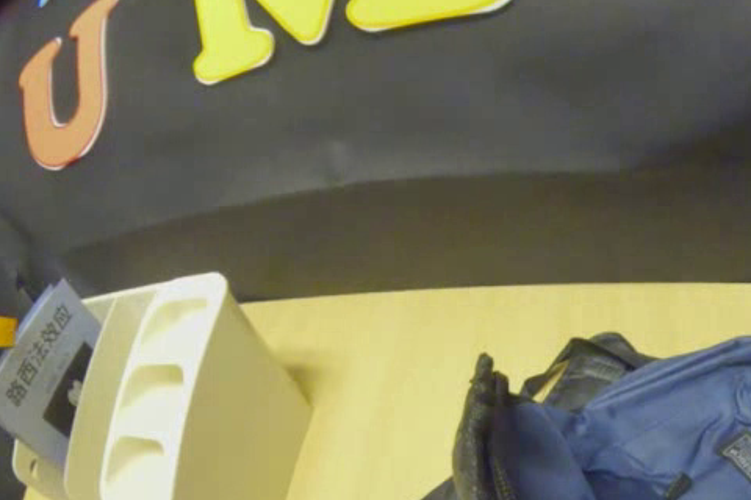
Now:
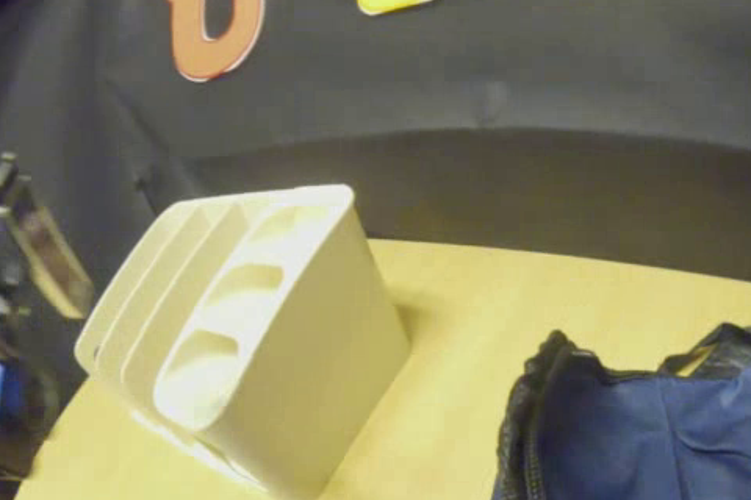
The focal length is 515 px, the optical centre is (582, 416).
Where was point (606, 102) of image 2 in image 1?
[441, 145]
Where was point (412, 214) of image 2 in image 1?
[280, 275]
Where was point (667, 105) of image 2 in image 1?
[498, 140]
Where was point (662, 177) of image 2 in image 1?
[505, 206]
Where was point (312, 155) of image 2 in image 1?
[175, 232]
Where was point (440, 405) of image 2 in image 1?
[352, 455]
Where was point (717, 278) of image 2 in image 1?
[576, 286]
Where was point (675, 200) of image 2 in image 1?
[521, 225]
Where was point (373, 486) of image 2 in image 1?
out of view
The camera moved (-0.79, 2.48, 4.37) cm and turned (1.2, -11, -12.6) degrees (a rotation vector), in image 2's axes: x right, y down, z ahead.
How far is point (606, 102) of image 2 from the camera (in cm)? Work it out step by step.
In image 1: (441, 145)
Lens distortion: too large to triangulate
Depth ≈ 37.1 cm
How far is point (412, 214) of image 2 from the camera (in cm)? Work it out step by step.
In image 1: (280, 275)
Lens distortion: too large to triangulate
Depth ≈ 58.7 cm
